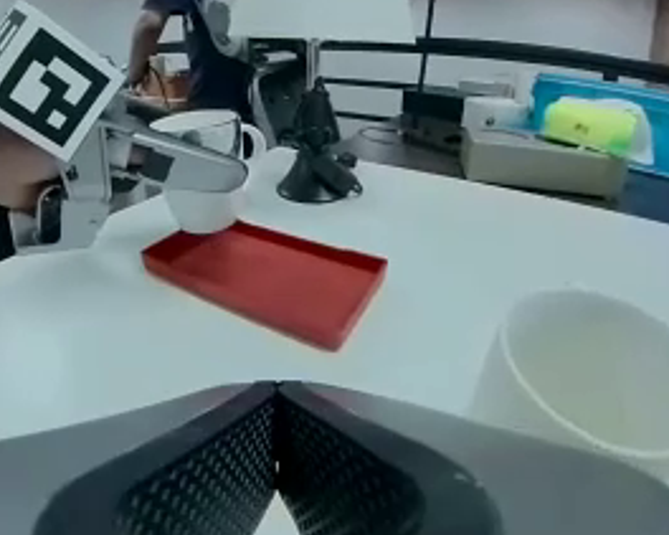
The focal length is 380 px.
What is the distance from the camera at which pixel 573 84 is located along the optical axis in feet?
2.166

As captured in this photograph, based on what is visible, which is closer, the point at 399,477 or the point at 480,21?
the point at 399,477

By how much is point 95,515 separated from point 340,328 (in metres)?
0.216

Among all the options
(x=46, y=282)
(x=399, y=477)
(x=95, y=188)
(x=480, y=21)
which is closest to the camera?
(x=399, y=477)

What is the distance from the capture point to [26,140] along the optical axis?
0.193 meters

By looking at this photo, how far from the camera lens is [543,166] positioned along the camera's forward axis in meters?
0.527

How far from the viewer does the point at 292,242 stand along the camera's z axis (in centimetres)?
36.9

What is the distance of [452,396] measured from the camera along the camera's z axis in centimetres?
23.8

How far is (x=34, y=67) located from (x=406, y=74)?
4.038 meters

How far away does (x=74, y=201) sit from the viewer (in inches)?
8.53

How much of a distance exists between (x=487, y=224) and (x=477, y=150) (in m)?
0.155

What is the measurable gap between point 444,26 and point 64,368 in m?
5.046

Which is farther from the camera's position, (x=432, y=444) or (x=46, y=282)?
(x=46, y=282)

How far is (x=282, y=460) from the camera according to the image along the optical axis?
4.16 inches

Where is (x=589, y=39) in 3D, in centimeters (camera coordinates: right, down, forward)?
(325.5, -263.7, 387.1)

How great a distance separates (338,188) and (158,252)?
0.239 meters

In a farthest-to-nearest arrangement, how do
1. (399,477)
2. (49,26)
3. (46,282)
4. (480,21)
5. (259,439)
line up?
(480,21), (46,282), (49,26), (259,439), (399,477)

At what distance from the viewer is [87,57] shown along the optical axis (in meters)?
0.167

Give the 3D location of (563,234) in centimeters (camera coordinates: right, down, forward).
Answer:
(26.6, -3.1, 42.2)

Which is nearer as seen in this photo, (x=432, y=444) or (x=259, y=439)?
(x=432, y=444)

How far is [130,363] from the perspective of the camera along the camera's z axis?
23.8 centimetres

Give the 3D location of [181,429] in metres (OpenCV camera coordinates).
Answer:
(-0.031, 0.035, 0.075)

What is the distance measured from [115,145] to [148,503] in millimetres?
220
